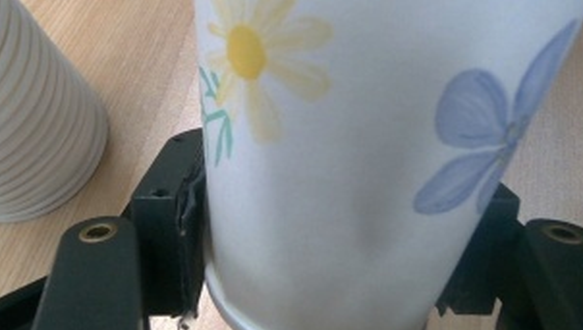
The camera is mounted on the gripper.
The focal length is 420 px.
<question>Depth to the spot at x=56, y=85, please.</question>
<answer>Estimated at 14.3 centimeters.</answer>
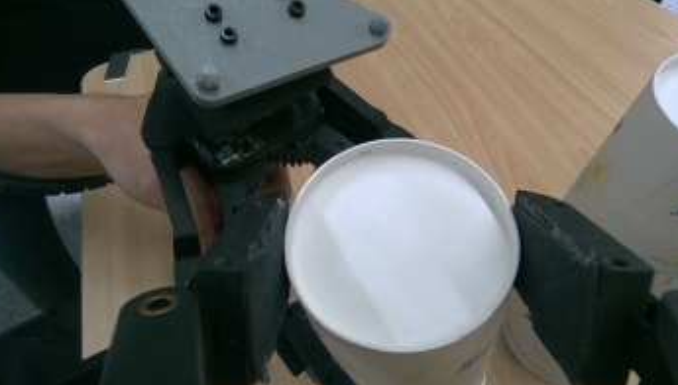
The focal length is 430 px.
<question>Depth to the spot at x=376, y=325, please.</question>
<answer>Estimated at 7.9 centimeters.</answer>
